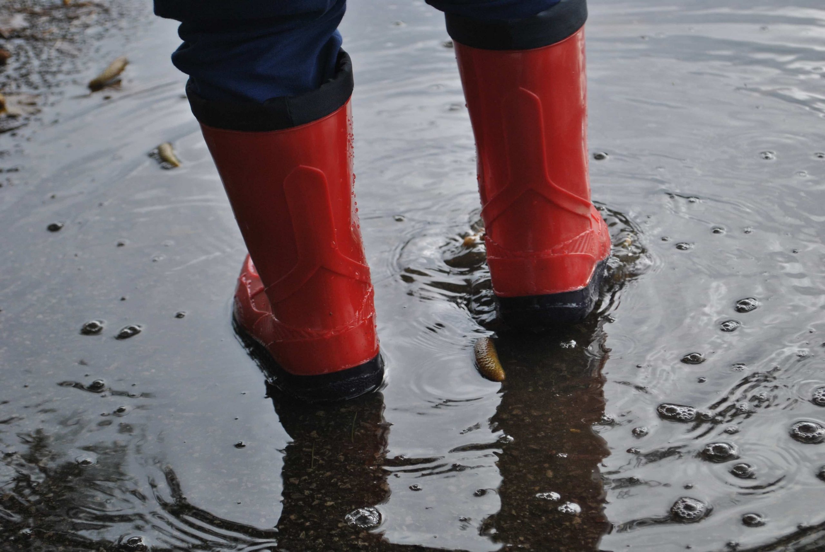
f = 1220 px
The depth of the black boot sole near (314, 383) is 89.4 cm.
